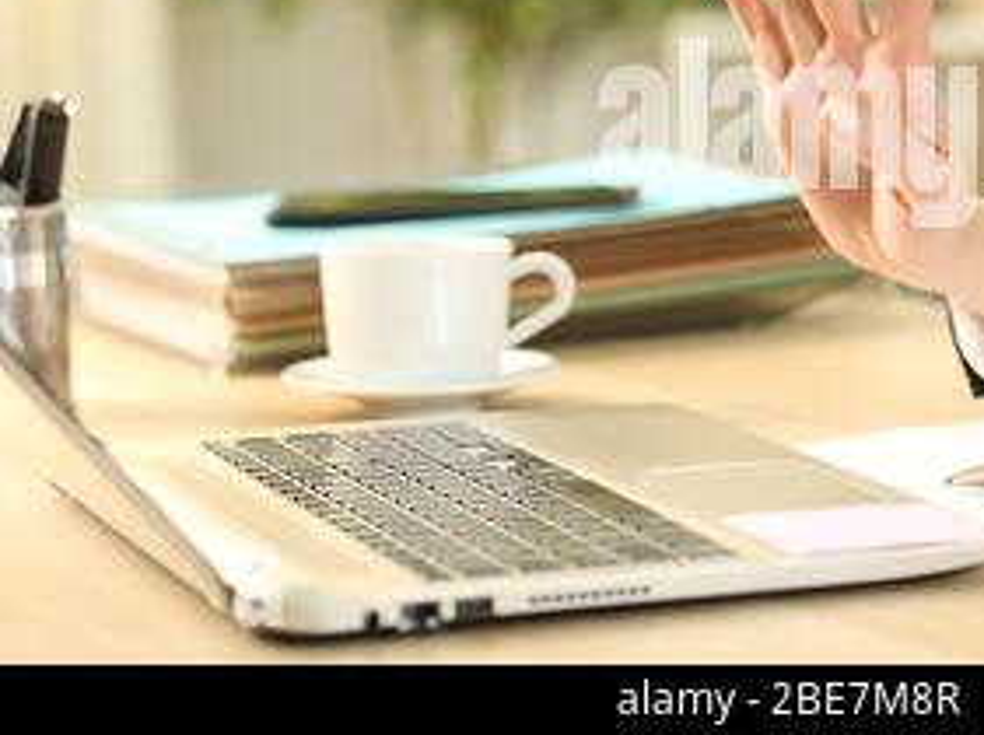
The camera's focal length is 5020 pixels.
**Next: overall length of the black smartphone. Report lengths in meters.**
0.16 m

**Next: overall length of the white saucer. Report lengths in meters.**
0.11 m

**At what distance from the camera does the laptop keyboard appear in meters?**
1.76 m

